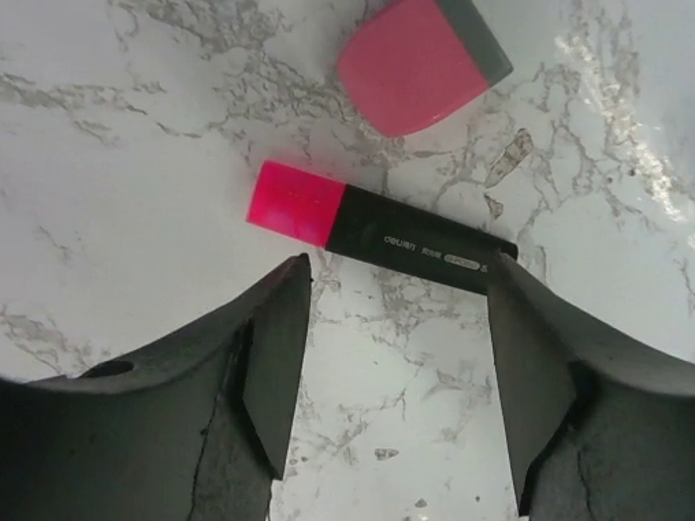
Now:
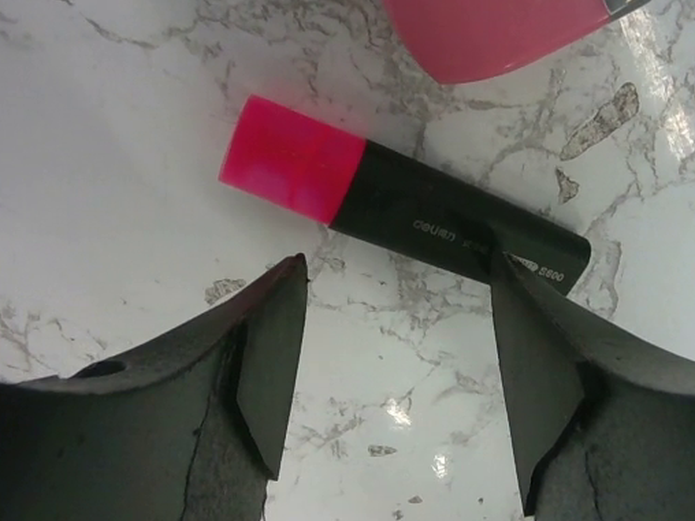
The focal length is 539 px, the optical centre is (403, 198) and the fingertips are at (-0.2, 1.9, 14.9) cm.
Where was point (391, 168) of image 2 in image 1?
[365, 200]
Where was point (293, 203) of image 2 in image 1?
[297, 232]
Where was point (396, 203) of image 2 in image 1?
[369, 224]
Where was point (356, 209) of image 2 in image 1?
[342, 232]
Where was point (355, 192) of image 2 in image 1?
[339, 220]
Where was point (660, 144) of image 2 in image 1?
[554, 169]
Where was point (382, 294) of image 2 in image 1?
[371, 307]
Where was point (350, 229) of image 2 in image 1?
[340, 248]
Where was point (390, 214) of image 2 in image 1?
[366, 233]
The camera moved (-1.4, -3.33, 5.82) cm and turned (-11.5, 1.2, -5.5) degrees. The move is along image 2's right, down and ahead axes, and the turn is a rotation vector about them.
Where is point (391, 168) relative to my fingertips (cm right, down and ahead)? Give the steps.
In image 1: (365, 200)
Lens distortion: small
Corrected for the turn = (365, 200) rotated by (11.5, -1.2, 5.5) degrees = (358, 86)
Parallax in y = 86 - 168 = -82 px
Pixels from centre = 86 - 198 = -112 px
Depth = (focal length × move down - pixels from centre × move ahead) / parallax = (539 × (-3.33) - (-112) × 5.82) / (-82) = (-1794.87 - (-651.84)) / (-82) = -1143.03 / (-82) = 13.9 cm
Right of the camera = (x - centre x) × depth / focal length = (391 - 403) × 13.9 / 539 = -0.3 cm
Down from the camera = (y - centre y) × depth / focal length = (168 - 198) × 13.9 / 539 = -0.8 cm
From the fingertips = (right, down, depth) - fingertips = (-0.3, -0.8, 13.9) - (-0.2, 1.9, 14.9) = (-0.1, -2.7, -1.0) cm
Between the fingers? no
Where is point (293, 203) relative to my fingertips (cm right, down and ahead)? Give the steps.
In image 1: (297, 232)
Lens distortion: small
Corrected for the turn = (297, 232) rotated by (11.5, -1.2, 5.5) degrees = (287, 112)
Parallax in y = 112 - 203 = -91 px
Pixels from centre = 112 - 198 = -86 px
Depth = (focal length × move down - pixels from centre × move ahead) / parallax = (539 × (-3.33) - (-86) × 5.82) / (-91) = (-1794.87 - (-500.52)) / (-91) = -1294.35 / (-91) = 14.2 cm
Right of the camera = (x - centre x) × depth / focal length = (293 - 403) × 14.2 / 539 = -2.9 cm
Down from the camera = (y - centre y) × depth / focal length = (203 - 198) × 14.2 / 539 = 0.1 cm
From the fingertips = (right, down, depth) - fingertips = (-2.9, 0.1, 14.2) - (-0.2, 1.9, 14.9) = (-2.7, -1.8, -0.7) cm
Between the fingers? maybe
